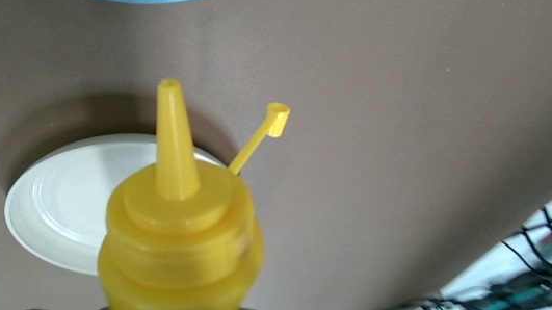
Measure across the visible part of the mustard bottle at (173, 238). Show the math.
Physical size ≈ 4.0 cm
Edges: (108, 223), (262, 259)
Size in the image = √((262 − 108)² + (259 − 223)²) = 158 px
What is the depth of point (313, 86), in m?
0.29
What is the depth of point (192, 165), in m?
0.10
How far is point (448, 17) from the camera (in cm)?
26.1
